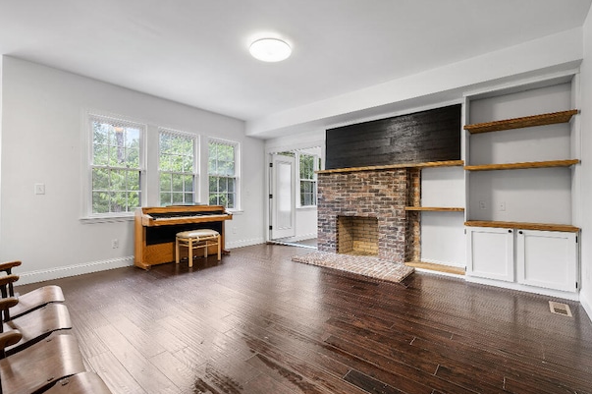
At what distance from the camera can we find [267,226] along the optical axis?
6.85 m

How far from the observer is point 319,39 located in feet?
10.2

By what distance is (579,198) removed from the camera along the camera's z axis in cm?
295

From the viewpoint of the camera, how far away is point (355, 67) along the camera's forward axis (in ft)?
12.4

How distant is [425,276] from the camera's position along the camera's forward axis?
155 inches

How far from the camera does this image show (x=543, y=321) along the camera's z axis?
250 cm

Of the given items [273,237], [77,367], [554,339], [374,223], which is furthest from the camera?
[273,237]

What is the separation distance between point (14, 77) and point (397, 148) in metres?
5.40

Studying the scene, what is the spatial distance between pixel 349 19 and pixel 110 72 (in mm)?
3404

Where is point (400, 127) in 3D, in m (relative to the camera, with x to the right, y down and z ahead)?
(1.69, -1.13, 4.50)

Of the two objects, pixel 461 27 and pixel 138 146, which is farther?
pixel 138 146

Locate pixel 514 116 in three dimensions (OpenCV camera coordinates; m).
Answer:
(2.84, -1.04, 3.59)

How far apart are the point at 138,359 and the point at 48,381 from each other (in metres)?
1.01

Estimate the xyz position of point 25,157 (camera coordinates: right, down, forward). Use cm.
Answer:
(-357, -52, 369)

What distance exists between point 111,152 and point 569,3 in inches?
233

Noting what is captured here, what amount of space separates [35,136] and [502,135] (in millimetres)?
6276

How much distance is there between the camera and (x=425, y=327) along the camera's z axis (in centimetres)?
239

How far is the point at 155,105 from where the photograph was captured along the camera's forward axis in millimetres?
4943

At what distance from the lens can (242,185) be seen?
6.36 m

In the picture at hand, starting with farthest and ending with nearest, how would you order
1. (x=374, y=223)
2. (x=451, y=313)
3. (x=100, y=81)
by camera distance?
(x=374, y=223), (x=100, y=81), (x=451, y=313)

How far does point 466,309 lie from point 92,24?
15.7 ft

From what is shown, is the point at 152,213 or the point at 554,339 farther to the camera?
the point at 152,213

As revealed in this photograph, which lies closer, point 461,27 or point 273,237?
point 461,27
